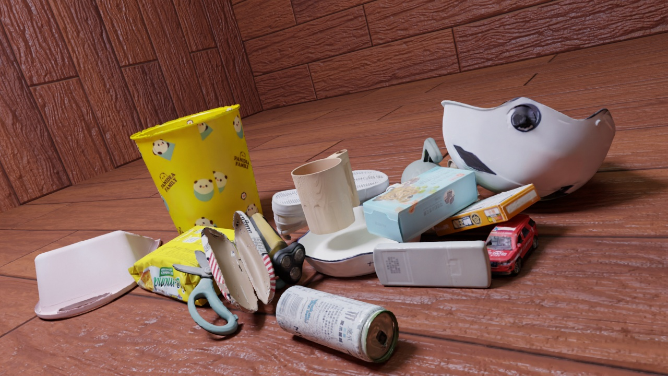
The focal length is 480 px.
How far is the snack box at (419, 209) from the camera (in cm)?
71.3
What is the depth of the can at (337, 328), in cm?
54.4
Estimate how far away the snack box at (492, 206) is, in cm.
69.8
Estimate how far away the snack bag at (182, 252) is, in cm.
84.0
